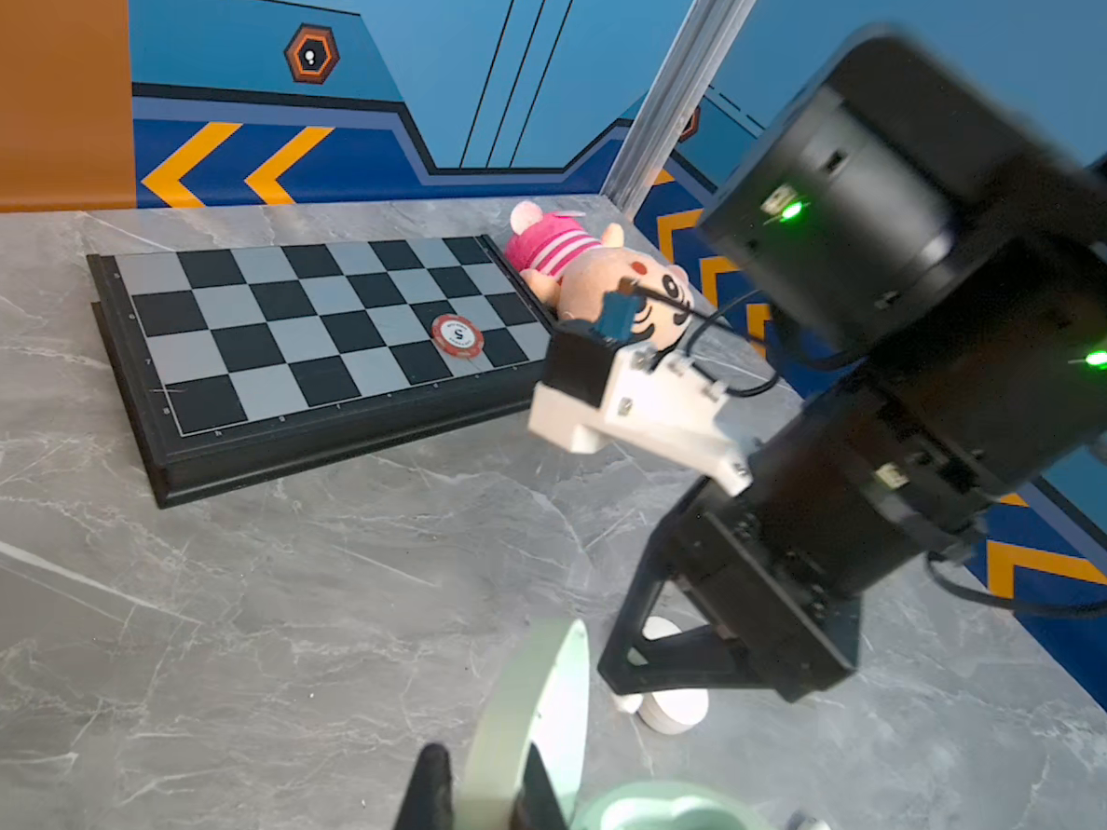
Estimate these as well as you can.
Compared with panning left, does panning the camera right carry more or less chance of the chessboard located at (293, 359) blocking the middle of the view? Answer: Less
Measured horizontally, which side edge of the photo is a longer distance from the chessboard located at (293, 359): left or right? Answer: Right
